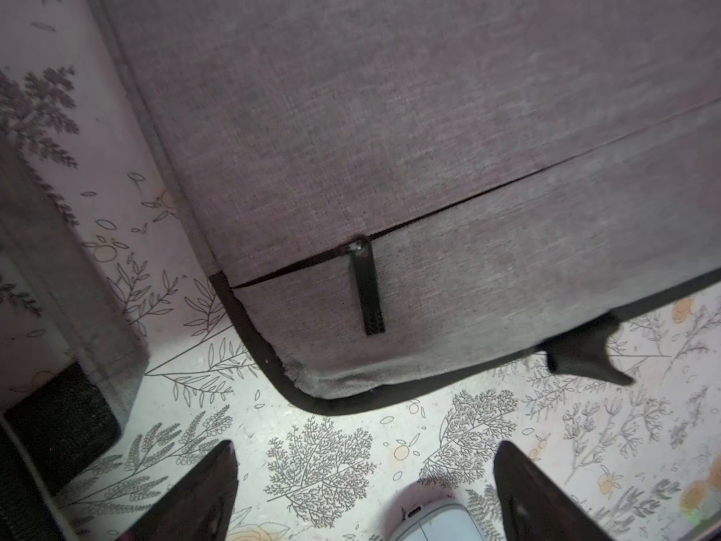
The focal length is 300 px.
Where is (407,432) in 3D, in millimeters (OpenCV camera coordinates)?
(27, 85, 169)

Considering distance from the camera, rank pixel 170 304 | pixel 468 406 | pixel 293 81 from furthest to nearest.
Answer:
pixel 468 406 > pixel 170 304 > pixel 293 81

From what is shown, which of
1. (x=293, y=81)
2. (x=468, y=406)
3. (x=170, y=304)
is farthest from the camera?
(x=468, y=406)

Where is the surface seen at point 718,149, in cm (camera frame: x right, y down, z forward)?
(15.9, -5.0, 12.7)

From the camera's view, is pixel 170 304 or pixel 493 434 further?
pixel 493 434

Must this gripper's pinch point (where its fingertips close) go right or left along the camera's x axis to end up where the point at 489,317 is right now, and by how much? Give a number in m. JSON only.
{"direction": "right", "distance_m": 0.055}

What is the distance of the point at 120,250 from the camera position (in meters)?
0.127

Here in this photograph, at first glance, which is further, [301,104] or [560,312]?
[560,312]

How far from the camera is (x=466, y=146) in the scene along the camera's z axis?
113 millimetres

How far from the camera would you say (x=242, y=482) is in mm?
152

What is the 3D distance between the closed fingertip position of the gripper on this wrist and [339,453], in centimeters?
7.9

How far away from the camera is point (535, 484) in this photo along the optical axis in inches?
2.76

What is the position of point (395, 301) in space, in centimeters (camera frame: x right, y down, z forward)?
(1.5, 1.3, 13.0)

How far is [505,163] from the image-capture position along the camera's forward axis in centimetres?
11.4

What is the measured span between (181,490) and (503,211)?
0.426 ft

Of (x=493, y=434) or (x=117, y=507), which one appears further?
(x=493, y=434)

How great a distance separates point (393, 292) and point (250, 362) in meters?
0.074

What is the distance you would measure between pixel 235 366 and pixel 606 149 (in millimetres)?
182

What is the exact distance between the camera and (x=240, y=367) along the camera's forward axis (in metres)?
0.143

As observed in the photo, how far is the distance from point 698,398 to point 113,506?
38.7 centimetres

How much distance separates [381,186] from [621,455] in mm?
262

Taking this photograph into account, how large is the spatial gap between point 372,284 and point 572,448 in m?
0.194

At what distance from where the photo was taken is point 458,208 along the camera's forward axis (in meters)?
0.116

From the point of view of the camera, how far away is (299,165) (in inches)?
4.57

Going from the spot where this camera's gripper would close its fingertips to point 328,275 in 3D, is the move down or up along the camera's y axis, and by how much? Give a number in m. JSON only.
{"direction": "up", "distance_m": 0.049}

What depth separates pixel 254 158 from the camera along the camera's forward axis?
118mm

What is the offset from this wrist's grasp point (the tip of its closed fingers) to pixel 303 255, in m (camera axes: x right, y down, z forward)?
(-0.028, -0.057, 0.031)
